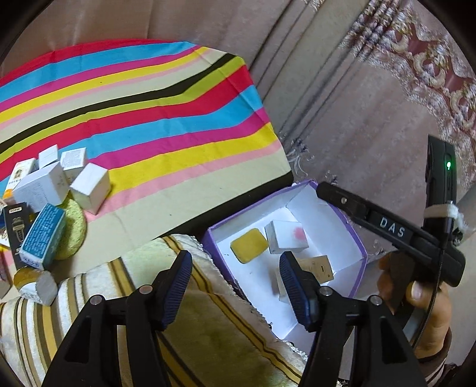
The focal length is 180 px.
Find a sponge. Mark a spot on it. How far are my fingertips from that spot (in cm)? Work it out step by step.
Where the fingertips would meet: at (234, 254), depth ≈ 13.1 cm
Sponge: at (252, 243), depth ≈ 33.9 cm
Forward = object depth - fingertip depth = 33.9 - 13.1 = 20.8 cm
Right of the fingertips ≈ 3.3 cm
Down from the fingertips ≈ 3.6 cm
Distance = sqrt(forward^2 + right^2 + down^2) = sqrt(20.8^2 + 3.3^2 + 3.6^2) = 21.4 cm
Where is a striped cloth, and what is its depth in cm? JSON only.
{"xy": [174, 117], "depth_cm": 35.0}
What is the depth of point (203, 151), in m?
0.32
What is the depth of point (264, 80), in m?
0.58
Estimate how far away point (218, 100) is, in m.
0.41
